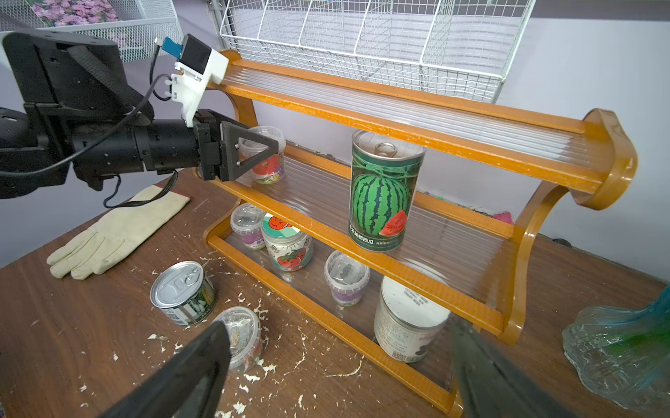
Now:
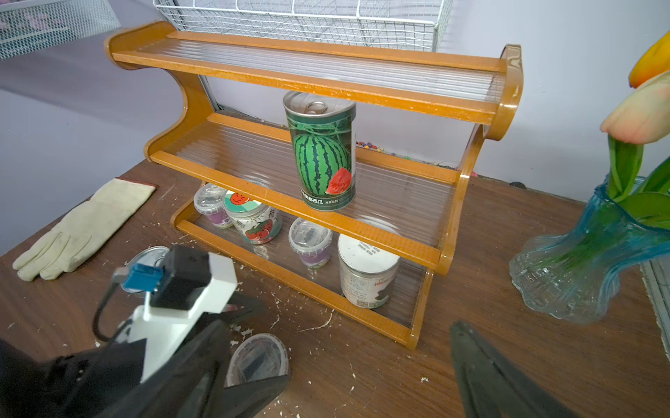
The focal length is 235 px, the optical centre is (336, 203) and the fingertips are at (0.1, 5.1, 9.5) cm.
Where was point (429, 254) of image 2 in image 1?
[491, 317]
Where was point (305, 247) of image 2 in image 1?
[342, 284]
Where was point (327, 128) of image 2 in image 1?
[397, 171]
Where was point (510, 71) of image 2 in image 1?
[616, 141]
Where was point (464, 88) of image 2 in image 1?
[551, 149]
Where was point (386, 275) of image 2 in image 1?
[434, 330]
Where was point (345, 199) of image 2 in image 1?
[395, 241]
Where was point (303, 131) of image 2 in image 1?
[371, 172]
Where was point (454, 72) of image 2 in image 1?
[534, 130]
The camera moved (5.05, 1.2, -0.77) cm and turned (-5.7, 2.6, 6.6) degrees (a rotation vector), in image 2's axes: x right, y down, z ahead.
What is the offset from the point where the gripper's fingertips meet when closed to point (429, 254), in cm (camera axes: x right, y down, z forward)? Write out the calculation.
In image 1: (491, 317)
Lens distortion: small
Without the rotation = (491, 317) rotated by (5.7, -2.6, -6.6) degrees = (481, 270)
Parallax in x = 481 - 429 = 52 px
Pixels from centre = 481 - 336 = 145 px
Depth = (focal length * move right - pixels from centre * move ahead) / parallax = (235 * 5.05 - 145 * (-0.77)) / 52 = (1186.75 - (-111.65)) / 52 = 1298.4 / 52 = 25.0 cm
Right of the camera ≈ 9.9 cm
Down from the camera ≈ 5.1 cm
Offset = (right, down, depth) - fingertips = (9.9, 5.1, 25.0) - (0.1, 5.1, 9.5) = (9.8, 0.0, 15.5) cm
Would the fingertips close on that exact spot? no
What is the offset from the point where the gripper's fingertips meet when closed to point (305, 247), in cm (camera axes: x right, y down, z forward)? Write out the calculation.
In image 1: (342, 284)
Lens distortion: small
Without the rotation = (342, 284) rotated by (5.7, -2.6, -6.6) degrees = (339, 258)
Parallax in x = 339 - 305 = 34 px
Pixels from centre = 339 - 336 = 3 px
Depth = (focal length * move right - pixels from centre * move ahead) / parallax = (235 * 5.05 - 3 * (-0.77)) / 34 = (1186.75 - (-2.31)) / 34 = 1189.06 / 34 = 35.0 cm
Right of the camera ≈ -4.6 cm
Down from the camera ≈ 6.2 cm
Offset = (right, down, depth) - fingertips = (-4.6, 6.2, 35.0) - (0.1, 5.1, 9.5) = (-4.7, 1.1, 25.5) cm
Would the fingertips close on that exact spot? no
